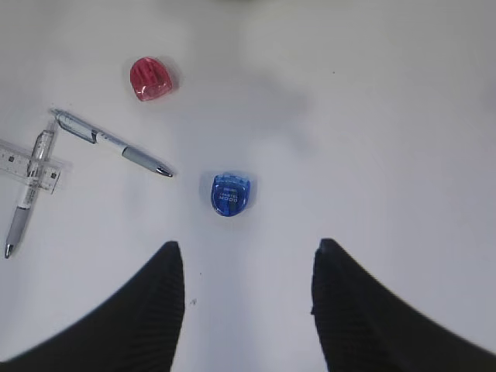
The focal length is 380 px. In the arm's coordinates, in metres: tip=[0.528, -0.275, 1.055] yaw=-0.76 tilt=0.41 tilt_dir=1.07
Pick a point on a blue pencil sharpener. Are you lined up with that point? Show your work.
Blue pencil sharpener: pixel (228, 194)
Going straight down, the gripper lands at: (271, 188)
Offset right in the image ~ -0.042 m
Offset up in the image ~ -0.004 m
Image right, in the arm's axes = (cos(yaw), sin(yaw)) = (cos(-0.76), sin(-0.76)) = (0.725, -0.689)
Image up, in the arm's axes = (-sin(yaw), cos(yaw)) = (0.689, 0.725)
Move = offset right * image right + offset up * image up = -0.042 * (0.725, -0.689) + (-0.004) * (0.689, 0.725) = (-0.033, 0.026) m
Goal = tip + move = (0.528, -0.275) + (-0.033, 0.026) = (0.495, -0.249) m
Distance to move = sqrt((-0.033)**2 + 0.026**2) = 0.042 m
Lined up (within 0.02 m)? 0.042 >= 0.02, so no
